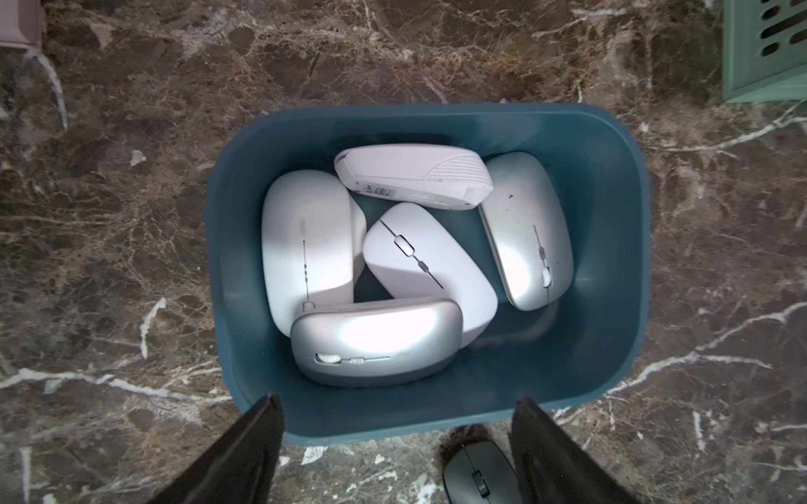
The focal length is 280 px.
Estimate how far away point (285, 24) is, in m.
0.193
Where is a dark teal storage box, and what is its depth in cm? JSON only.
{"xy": [561, 368], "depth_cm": 19.1}
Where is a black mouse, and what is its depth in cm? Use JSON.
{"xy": [480, 478], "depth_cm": 21.3}
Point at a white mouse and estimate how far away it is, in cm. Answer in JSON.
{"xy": [416, 258], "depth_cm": 18.9}
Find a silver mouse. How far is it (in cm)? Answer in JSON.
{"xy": [522, 212], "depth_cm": 19.8}
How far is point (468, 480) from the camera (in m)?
0.214
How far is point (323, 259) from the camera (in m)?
0.174
